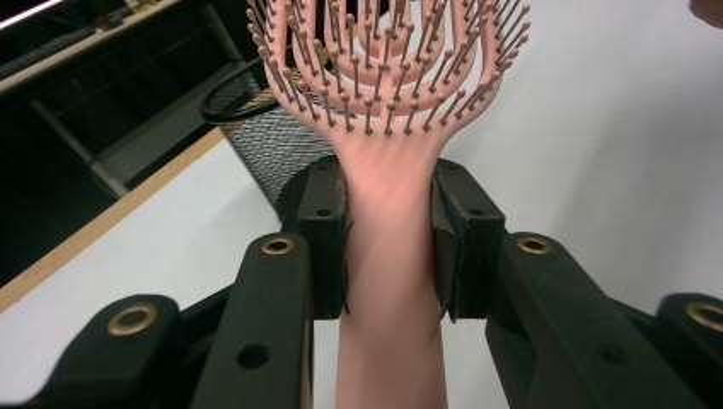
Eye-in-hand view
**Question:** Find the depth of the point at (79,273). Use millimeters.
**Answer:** 317 mm

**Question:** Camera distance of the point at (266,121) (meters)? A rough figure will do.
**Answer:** 0.21 m

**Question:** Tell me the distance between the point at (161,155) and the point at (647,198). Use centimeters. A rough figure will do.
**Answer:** 174 cm

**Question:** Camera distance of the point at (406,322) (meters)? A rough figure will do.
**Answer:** 0.09 m

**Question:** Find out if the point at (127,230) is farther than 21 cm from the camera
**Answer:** yes

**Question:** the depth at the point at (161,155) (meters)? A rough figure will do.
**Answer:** 1.59 m

